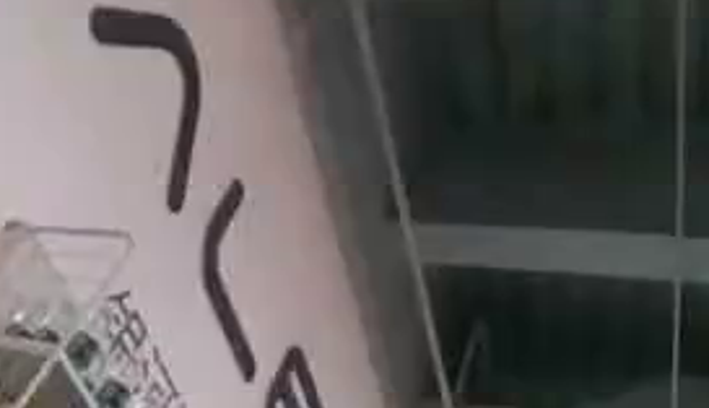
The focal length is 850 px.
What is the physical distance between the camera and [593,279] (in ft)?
10.644

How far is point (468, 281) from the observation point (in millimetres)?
3457

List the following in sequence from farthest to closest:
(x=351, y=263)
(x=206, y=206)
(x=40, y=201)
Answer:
1. (x=351, y=263)
2. (x=206, y=206)
3. (x=40, y=201)

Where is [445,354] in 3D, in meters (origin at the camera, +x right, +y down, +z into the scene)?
(0.344, 0.587, 3.318)

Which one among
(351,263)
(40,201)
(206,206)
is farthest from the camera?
(351,263)

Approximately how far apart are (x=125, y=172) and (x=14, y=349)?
1.765ft

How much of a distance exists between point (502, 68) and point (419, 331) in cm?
101.4

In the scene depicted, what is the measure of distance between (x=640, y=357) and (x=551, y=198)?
3.445ft

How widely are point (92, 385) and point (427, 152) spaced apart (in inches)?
81.16

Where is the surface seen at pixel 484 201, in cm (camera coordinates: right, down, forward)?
(39.5, -0.1, 274.2)

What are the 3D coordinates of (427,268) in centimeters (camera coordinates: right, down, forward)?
(25.0, 23.7, 307.8)

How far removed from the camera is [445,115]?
311.2cm

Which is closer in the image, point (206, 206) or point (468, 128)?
point (206, 206)

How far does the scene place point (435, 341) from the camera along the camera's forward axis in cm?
297.6

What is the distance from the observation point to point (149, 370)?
1.606 meters

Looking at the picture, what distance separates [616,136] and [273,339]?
52.48 inches

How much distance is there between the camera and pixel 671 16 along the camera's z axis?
100.57 inches

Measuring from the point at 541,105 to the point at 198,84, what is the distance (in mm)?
1511

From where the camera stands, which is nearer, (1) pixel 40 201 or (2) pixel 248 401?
(1) pixel 40 201

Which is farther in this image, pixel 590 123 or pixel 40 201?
pixel 590 123

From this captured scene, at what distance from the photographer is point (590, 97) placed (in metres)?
2.834

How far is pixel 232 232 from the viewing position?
188.8cm

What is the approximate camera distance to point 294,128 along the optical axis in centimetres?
217.0
